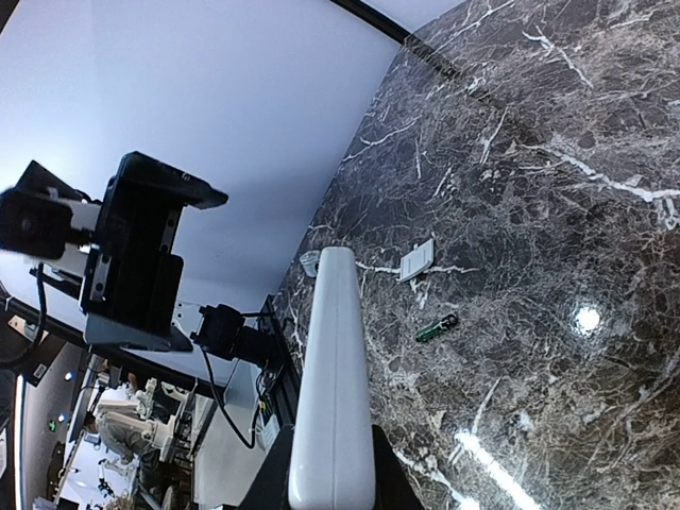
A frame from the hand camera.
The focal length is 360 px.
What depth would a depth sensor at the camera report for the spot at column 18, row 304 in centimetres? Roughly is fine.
67
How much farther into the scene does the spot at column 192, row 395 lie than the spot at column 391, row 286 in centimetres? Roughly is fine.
79
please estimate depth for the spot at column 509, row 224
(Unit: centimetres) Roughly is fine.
27
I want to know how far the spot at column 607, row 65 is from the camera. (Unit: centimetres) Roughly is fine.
21
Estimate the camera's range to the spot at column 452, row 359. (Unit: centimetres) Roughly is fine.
27
